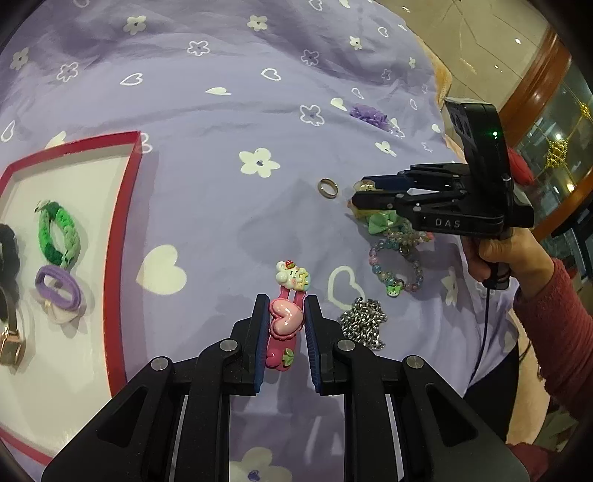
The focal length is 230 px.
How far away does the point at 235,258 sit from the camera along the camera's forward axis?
166 millimetres

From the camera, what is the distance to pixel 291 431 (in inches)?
4.04

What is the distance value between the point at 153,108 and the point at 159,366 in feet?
0.949

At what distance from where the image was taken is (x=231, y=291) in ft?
0.497

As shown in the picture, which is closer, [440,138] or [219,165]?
[219,165]

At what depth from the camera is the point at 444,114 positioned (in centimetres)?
90.6

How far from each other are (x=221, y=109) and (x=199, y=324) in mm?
252

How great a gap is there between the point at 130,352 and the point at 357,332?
158mm

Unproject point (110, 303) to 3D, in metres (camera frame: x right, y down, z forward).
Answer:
(-0.105, 0.036, 0.103)

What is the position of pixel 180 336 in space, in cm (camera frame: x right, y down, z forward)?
(-6.6, 5.8, 12.5)

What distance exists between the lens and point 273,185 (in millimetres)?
217

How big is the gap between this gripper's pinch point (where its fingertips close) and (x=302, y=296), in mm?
14

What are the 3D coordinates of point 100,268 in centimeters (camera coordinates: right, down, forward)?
(-13.7, 1.8, 12.8)

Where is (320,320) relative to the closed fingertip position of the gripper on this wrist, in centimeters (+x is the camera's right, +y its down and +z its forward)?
(1.5, -0.1, -3.3)

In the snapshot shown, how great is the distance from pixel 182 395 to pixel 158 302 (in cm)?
8.3

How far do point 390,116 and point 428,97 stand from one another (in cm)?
27.9

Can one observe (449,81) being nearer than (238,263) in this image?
No

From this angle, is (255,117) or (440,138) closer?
(255,117)

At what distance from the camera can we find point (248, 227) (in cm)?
18.4

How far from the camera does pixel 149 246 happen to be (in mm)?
148

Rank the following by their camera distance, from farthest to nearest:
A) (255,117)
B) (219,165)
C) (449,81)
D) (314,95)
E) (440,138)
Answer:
(449,81) > (440,138) > (314,95) > (255,117) > (219,165)

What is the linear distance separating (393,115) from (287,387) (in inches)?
26.32

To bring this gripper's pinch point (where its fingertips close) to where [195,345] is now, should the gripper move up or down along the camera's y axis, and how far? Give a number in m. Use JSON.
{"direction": "down", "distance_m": 0.028}

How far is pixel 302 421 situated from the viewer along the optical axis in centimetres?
10.8

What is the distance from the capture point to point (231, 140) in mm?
229

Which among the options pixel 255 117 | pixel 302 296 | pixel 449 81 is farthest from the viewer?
pixel 449 81

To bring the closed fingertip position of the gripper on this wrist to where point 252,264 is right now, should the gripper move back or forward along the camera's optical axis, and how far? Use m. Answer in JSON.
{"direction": "forward", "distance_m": 0.037}
